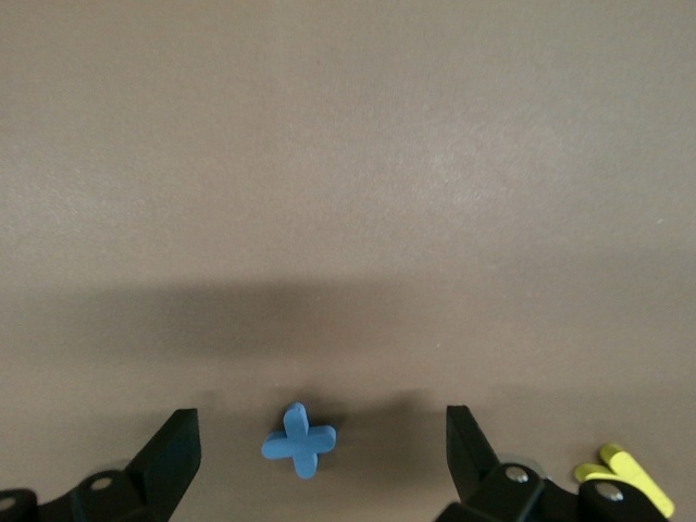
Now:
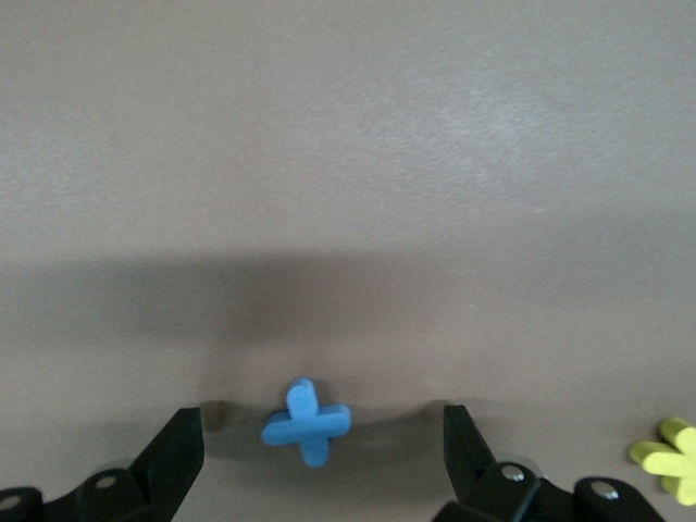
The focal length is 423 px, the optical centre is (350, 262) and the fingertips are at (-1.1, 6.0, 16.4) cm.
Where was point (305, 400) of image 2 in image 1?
[298, 422]
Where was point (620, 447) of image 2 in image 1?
[566, 468]
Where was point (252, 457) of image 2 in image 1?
[249, 456]
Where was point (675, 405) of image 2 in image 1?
[613, 432]
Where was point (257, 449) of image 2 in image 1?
[254, 450]
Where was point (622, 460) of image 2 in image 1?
[568, 479]
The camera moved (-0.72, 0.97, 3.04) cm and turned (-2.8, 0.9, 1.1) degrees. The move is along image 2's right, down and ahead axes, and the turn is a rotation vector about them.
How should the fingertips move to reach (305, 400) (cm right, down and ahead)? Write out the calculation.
Same point in image 1: (298, 422)
Lens distortion: small
With the camera's turn undone = (298, 422) rotated by (2.8, -0.9, -1.1) degrees = (295, 400)
Parallax in x = 295 - 305 = -10 px
Pixels from centre = 295 - 350 = -55 px
Depth = (focal length * move right - pixels from centre * move ahead) / parallax = (423 * (-0.72) - (-55) * 3.04) / (-10) = (-304.56 - (-167.2)) / (-10) = -137.36 / (-10) = 13.7 cm
Right of the camera = (x - centre x) * depth / focal length = (305 - 350) * 13.7 / 423 = -1.5 cm
Down from the camera = (y - centre y) * depth / focal length = (400 - 262) * 13.7 / 423 = 4.5 cm
From the fingertips = (right, down, depth) - fingertips = (-1.5, 4.5, 13.7) - (-1.1, 6.0, 16.4) = (-0.4, -1.5, -2.7) cm
Between the fingers? maybe
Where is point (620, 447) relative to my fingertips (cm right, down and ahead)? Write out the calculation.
Same point in image 1: (566, 468)
Lens distortion: small
With the camera's turn undone = (566, 468) rotated by (2.8, -0.9, -1.1) degrees = (557, 438)
Parallax in x = 557 - 620 = -63 px
Pixels from centre = 557 - 350 = 207 px
Depth = (focal length * move right - pixels from centre * move ahead) / parallax = (423 * (-0.72) - 207 * 3.04) / (-63) = (-304.56 - 629.28) / (-63) = -933.84 / (-63) = 14.8 cm
Right of the camera ≈ 9.6 cm
Down from the camera ≈ 6.6 cm
From the fingertips = (right, down, depth) - fingertips = (9.6, 6.6, 14.8) - (-1.1, 6.0, 16.4) = (10.7, 0.6, -1.6) cm
Between the fingers? no
